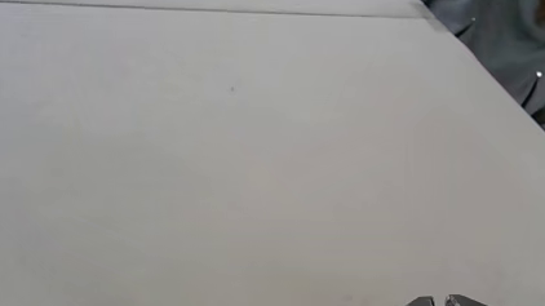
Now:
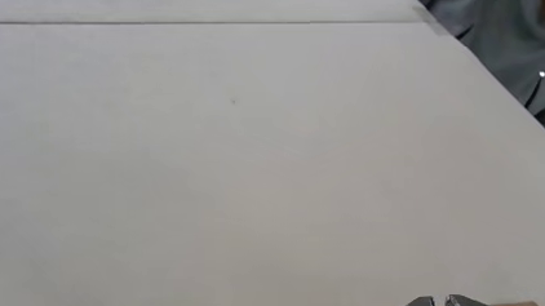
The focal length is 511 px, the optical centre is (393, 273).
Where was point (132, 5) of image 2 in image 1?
out of view
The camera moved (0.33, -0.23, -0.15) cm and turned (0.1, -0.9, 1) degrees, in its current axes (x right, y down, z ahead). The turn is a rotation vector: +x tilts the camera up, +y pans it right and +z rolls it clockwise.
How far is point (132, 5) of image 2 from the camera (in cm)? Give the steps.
Match in image 1: out of view, so can't triangulate
Depth ≈ 23.8 cm
